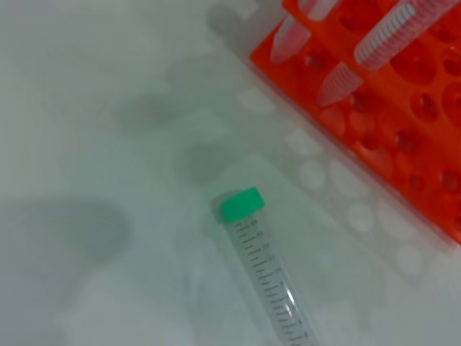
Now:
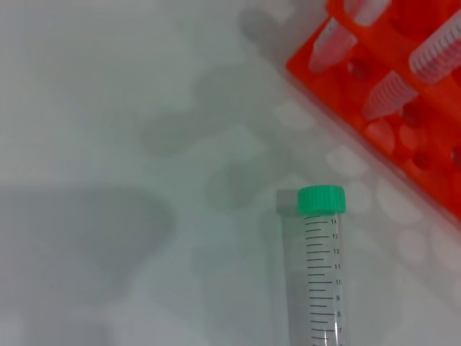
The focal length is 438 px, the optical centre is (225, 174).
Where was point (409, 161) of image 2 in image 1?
[357, 142]
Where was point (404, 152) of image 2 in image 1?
[353, 135]
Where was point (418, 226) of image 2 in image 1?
[366, 200]
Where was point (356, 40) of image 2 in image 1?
[309, 34]
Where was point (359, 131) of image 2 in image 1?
[315, 116]
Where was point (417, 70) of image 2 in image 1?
[362, 60]
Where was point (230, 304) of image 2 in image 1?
[201, 268]
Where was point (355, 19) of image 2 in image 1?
[308, 15]
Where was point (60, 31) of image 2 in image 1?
[41, 21]
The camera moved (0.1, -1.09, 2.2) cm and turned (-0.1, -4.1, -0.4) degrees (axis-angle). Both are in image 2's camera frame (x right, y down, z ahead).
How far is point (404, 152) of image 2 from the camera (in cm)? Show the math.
Same point in image 1: (353, 135)
Lens distortion: small
Corrected for the turn = (353, 135) rotated by (0.1, 4.1, 0.4) degrees = (388, 134)
Parallax in y = 134 - 152 = -18 px
Pixels from centre = 134 - 174 = -40 px
Depth = (focal length · move down - pixels from centre · move ahead) / parallax = (438 · (-1.09) - (-40) · 2.2) / (-18) = (-477.42 - (-88)) / (-18) = -389.42 / (-18) = 21.6 cm
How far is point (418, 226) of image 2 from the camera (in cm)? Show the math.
Same point in image 1: (366, 200)
Lens distortion: small
Corrected for the turn = (366, 200) rotated by (0.1, 4.1, 0.4) degrees = (401, 201)
Parallax in y = 201 - 226 = -25 px
Pixels from centre = 201 - 174 = 27 px
Depth = (focal length · move down - pixels from centre · move ahead) / parallax = (438 · (-1.09) - 27 · 2.2) / (-25) = (-477.42 - 59.4) / (-25) = -536.82 / (-25) = 21.5 cm
